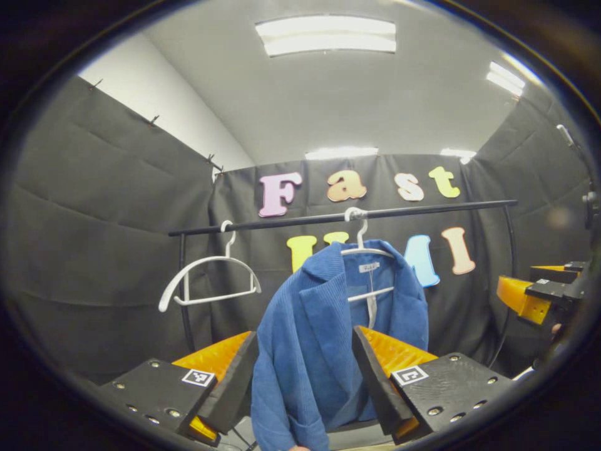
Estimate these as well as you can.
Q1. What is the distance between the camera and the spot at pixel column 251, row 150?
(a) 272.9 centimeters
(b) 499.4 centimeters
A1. a

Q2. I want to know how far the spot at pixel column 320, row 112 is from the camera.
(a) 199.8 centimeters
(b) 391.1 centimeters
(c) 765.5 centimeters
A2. a

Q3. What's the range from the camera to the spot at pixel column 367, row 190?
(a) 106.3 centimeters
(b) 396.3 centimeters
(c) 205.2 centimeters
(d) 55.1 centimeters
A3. a

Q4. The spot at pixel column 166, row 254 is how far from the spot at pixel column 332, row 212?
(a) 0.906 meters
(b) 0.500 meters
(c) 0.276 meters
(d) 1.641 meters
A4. a

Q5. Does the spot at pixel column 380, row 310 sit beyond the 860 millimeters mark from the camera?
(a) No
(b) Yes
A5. a

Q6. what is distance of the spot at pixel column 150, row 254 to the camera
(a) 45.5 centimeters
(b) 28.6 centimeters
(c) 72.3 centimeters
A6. c

